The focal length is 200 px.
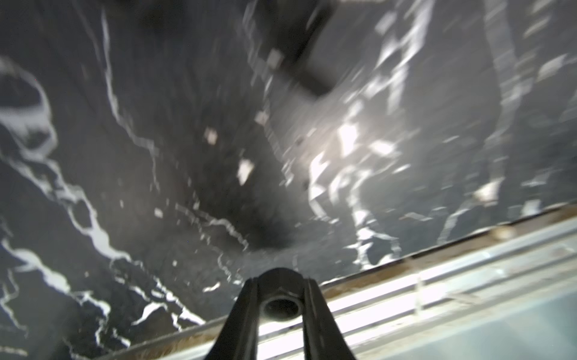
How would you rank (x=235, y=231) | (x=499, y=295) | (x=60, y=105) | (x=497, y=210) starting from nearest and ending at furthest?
(x=60, y=105)
(x=235, y=231)
(x=497, y=210)
(x=499, y=295)

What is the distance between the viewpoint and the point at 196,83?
7.4cm

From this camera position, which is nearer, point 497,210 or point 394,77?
point 394,77

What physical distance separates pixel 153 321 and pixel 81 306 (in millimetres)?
37

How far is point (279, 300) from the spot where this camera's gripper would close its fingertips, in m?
0.005

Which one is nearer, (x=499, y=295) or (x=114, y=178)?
(x=114, y=178)

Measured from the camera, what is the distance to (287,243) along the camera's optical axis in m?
0.112

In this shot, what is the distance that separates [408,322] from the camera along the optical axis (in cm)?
16.6

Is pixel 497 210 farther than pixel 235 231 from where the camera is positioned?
Yes

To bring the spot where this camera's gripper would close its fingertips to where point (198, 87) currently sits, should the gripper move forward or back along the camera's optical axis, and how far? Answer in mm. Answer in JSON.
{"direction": "back", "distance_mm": 20}

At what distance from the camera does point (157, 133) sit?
79mm

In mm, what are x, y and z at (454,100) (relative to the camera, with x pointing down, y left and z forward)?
(-32, -79, 92)

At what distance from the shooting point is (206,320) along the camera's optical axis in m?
0.128

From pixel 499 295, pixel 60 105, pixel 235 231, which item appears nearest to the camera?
pixel 60 105

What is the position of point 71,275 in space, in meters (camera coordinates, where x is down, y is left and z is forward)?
(0.047, 0.105, 0.100)

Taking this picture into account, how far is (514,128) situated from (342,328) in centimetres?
16.1

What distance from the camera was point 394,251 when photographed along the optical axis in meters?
0.128

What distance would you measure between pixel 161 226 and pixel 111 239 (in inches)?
0.93

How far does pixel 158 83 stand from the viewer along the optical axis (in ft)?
0.238

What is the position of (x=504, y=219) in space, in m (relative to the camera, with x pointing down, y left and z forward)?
(0.027, -0.144, 0.131)

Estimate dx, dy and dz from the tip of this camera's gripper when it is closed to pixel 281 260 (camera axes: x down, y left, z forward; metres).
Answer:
(-0.005, 0.001, 0.021)

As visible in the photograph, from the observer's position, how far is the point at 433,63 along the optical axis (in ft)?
0.275

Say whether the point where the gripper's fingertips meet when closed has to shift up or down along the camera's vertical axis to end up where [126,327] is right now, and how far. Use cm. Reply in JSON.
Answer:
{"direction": "down", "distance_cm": 3.5}

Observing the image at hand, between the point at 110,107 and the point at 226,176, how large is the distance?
0.157 feet

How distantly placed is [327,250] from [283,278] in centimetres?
3.9

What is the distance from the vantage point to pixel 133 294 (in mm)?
111

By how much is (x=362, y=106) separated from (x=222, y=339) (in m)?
0.095
